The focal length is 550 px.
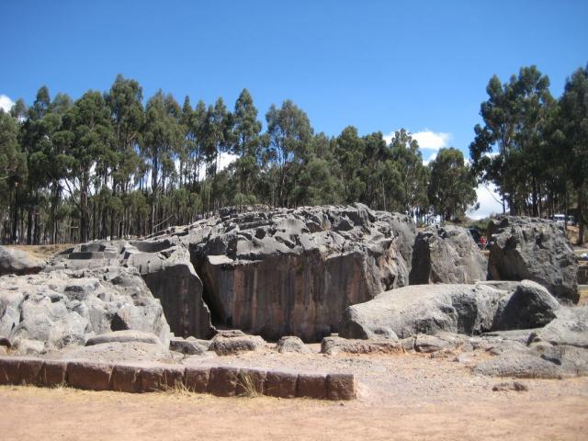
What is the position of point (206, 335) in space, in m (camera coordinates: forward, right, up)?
(19.44, -3.12, -4.10)

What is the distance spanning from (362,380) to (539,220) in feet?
59.7

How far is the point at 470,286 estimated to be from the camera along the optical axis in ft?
53.9

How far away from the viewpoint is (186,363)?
10805 millimetres

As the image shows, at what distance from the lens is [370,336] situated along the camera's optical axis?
13773 mm

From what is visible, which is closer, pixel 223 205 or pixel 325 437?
pixel 325 437

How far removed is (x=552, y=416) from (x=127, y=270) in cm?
1397

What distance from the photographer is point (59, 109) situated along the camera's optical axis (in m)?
52.7

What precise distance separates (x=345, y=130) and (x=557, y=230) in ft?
145

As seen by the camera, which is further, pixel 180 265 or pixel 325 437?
pixel 180 265

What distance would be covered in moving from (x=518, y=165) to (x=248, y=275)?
99.3 feet

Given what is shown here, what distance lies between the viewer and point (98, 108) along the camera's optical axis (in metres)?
42.7

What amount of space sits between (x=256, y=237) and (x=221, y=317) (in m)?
3.41

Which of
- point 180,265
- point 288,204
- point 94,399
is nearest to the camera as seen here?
point 94,399

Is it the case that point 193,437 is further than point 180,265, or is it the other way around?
point 180,265

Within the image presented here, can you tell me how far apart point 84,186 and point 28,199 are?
31.0 feet

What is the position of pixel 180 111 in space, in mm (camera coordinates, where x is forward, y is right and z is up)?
(59719, -12404, 11901)

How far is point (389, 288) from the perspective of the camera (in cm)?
2261

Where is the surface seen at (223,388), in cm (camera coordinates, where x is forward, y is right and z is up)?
(827, -106, -254)

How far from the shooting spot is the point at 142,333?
456 inches

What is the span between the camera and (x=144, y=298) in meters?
16.5

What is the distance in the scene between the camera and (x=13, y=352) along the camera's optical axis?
1051 cm

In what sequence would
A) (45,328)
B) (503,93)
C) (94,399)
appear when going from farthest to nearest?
(503,93) → (45,328) → (94,399)
